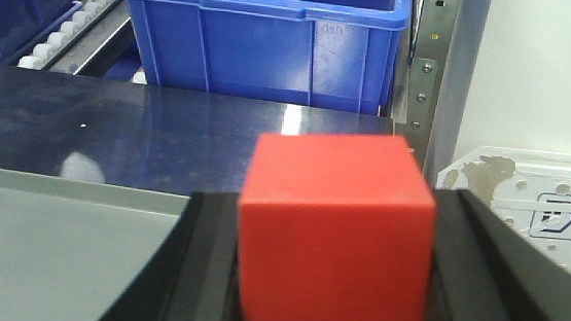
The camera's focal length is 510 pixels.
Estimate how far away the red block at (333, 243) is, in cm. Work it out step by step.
Actual size ≈ 3.2 cm
Edges: (239, 243), (431, 243)
Size in the image = 431 - 239 = 192 px
Distance = focal length * actual size / size in the image = 510 * 3.2 / 192 = 8.5 cm
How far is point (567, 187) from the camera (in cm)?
89.6
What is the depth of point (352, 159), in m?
0.099
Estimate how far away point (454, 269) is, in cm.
8.7
